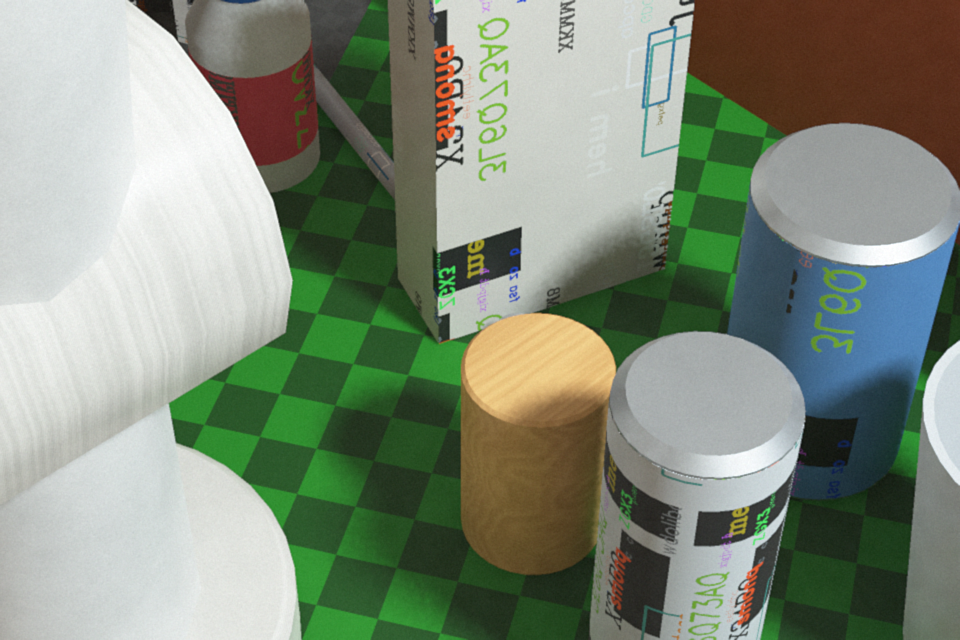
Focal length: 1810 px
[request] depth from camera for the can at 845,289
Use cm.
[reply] 55.5 cm
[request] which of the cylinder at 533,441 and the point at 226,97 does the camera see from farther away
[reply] The point at 226,97
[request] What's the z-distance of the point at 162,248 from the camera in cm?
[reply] 43.1 cm
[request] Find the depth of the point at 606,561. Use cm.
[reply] 52.7 cm
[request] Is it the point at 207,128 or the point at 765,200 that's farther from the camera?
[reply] The point at 765,200
